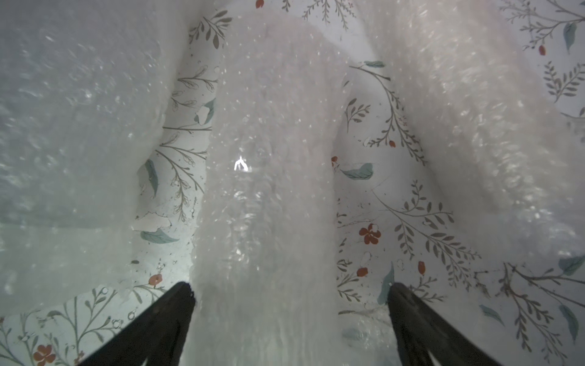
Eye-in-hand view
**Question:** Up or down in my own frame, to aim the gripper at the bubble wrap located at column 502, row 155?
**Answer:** Shift up.

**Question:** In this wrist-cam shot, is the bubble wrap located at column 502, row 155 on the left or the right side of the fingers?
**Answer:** The answer is right.

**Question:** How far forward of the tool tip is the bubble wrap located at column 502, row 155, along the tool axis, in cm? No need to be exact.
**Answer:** Something like 6 cm.

